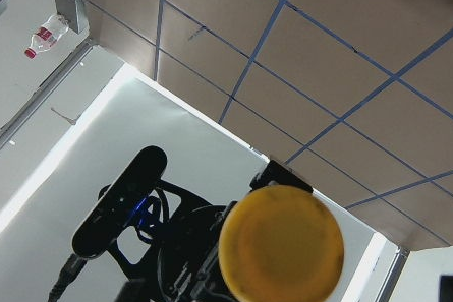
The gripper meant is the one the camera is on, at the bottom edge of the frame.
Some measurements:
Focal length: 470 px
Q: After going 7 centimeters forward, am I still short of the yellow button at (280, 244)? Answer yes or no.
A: No.
